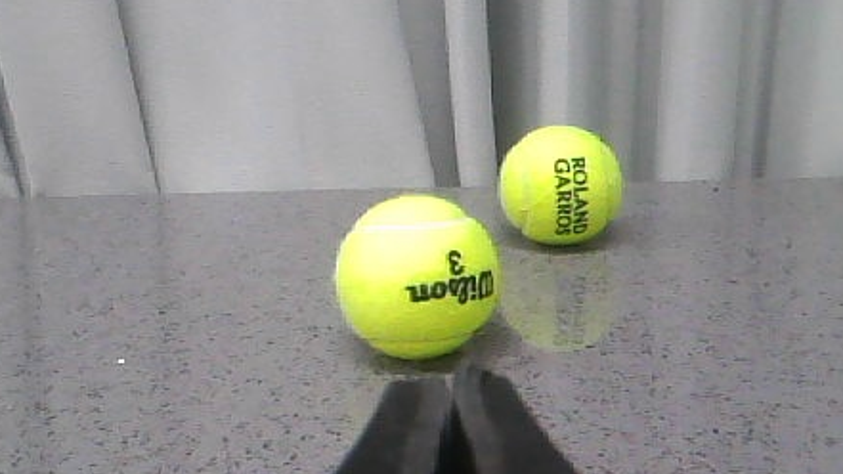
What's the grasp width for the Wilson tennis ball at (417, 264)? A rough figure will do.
7 cm
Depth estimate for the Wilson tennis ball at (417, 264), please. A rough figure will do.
36 cm
